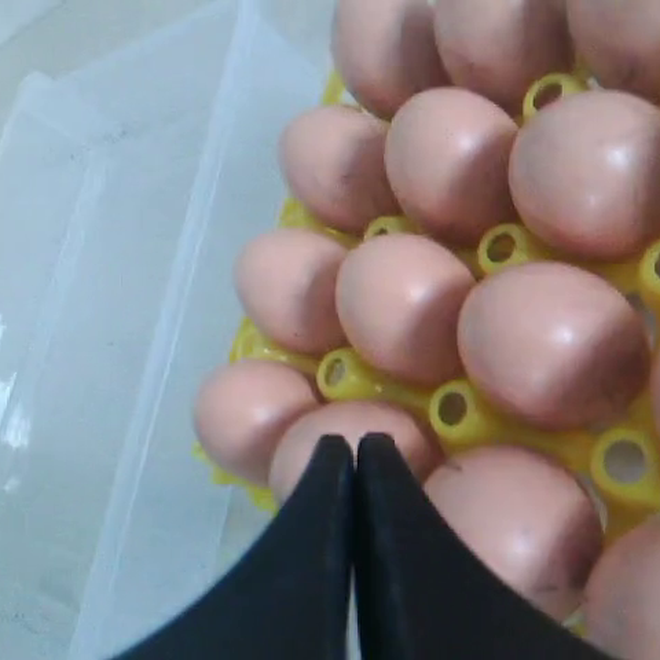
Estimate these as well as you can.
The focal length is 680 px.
Question: Does a 3 inches opening suffice to grasp the brown egg at <552, 340> across its width? True or false?
Answer: True.

